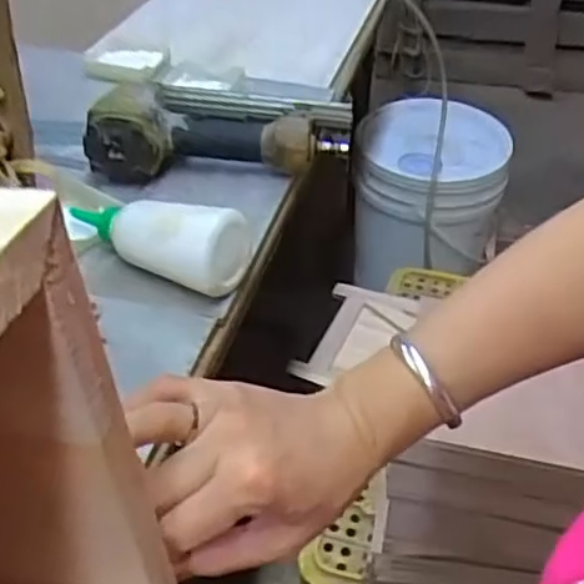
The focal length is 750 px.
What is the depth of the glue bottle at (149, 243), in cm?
57.2
